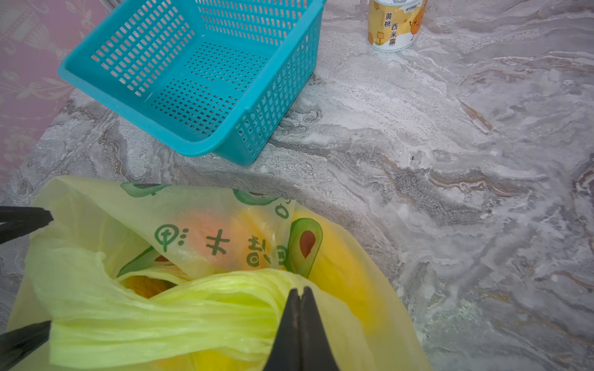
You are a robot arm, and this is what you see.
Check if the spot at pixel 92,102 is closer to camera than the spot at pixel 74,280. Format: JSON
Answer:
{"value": false}
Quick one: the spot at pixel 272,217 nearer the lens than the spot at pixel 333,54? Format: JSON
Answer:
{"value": true}
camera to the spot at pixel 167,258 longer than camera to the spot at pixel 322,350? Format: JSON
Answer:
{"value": true}
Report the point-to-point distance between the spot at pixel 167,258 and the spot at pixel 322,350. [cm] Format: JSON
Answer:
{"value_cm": 13.5}
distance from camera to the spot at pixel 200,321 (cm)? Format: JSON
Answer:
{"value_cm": 11.4}
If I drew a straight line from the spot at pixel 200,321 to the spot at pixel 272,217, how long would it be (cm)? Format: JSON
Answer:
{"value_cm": 9.2}
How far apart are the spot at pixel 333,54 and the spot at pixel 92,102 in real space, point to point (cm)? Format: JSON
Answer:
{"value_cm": 51.7}
